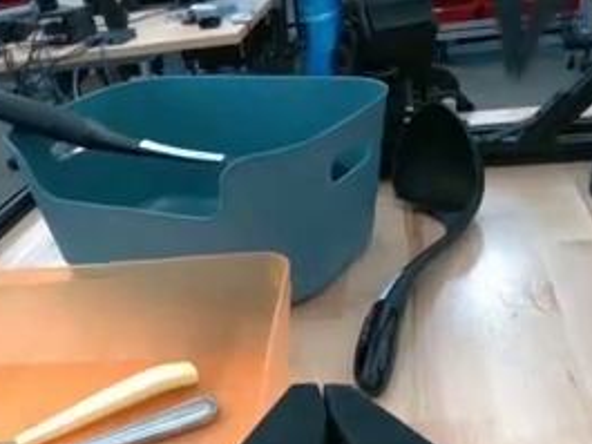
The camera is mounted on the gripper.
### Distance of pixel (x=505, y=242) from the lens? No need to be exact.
23 inches.

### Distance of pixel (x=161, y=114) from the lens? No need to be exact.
26 inches.

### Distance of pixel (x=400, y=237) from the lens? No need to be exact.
24 inches.

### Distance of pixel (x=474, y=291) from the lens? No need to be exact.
20 inches.

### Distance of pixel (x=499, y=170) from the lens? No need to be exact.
28 inches.

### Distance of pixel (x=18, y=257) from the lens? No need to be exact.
26 inches.

